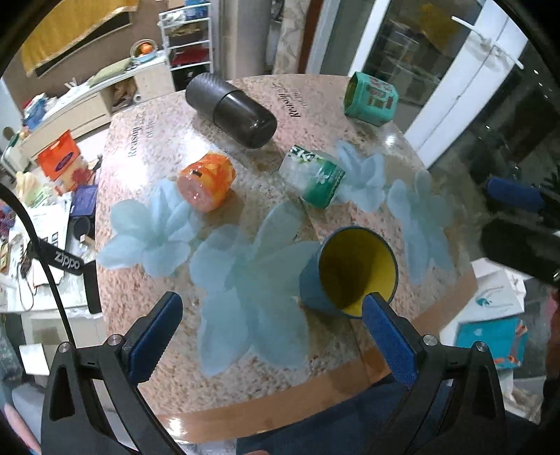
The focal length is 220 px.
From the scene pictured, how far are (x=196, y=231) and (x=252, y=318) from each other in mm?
134

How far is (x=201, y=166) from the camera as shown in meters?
0.23

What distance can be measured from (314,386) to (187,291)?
20.1 centimetres

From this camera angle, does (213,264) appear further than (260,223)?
No

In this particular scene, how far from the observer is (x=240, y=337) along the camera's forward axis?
23.3 centimetres

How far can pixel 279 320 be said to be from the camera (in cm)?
24.5

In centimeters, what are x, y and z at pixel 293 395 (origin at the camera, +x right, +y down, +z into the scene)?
(2.2, 20.3, 21.1)

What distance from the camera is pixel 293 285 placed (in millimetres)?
263

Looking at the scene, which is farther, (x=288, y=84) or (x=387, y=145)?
(x=288, y=84)

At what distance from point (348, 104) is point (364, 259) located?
1.243ft

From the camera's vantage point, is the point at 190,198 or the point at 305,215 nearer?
the point at 190,198

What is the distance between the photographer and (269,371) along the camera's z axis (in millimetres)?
220

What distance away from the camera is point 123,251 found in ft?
0.81

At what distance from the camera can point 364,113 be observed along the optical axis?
14.25 inches

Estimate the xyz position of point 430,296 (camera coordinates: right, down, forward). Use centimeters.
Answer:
(25.5, 10.5, 27.6)

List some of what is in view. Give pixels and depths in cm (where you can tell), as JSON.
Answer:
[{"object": "pink speckled table", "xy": [245, 378], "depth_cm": 21.4}, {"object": "orange roll", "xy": [207, 182], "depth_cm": 23.0}, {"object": "dark grey cylinder", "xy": [231, 110], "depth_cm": 28.1}, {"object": "teal box", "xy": [371, 98], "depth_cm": 32.8}, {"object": "green-capped clear jar", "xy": [313, 177]}]

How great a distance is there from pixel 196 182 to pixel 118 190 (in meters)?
0.18

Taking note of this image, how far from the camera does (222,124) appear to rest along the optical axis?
0.987 ft
